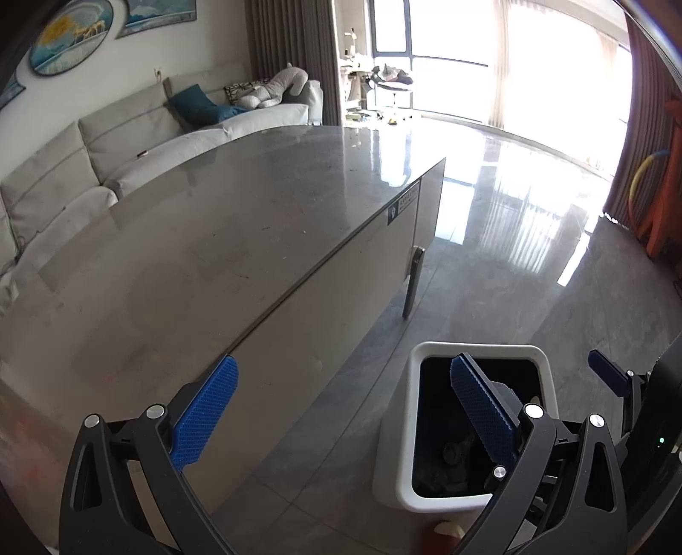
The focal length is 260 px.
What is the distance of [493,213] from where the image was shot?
44.27 inches

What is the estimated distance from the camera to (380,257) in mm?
366

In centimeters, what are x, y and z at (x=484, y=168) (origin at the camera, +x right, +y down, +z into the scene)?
(107.3, -87.6, 161.9)

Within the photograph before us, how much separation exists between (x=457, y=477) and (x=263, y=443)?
0.337 metres

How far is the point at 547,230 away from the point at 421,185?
3.656 ft

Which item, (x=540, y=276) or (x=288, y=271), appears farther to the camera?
(x=540, y=276)

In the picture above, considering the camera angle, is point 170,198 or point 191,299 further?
point 170,198

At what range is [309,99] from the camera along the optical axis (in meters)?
1.675

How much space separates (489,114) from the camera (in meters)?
2.549

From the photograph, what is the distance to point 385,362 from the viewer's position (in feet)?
2.028

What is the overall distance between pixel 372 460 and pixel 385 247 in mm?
425

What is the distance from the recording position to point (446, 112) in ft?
9.697

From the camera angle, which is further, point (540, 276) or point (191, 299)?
point (540, 276)

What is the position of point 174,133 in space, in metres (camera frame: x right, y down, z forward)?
(-1.225, -1.109, 1.381)

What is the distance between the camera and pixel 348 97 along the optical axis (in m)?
2.972

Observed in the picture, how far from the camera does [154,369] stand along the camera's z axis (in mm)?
165

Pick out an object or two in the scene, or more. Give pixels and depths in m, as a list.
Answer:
- long grey stone-topped bench [222,222]: 0.314 m

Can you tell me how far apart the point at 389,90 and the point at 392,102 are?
15.15 inches
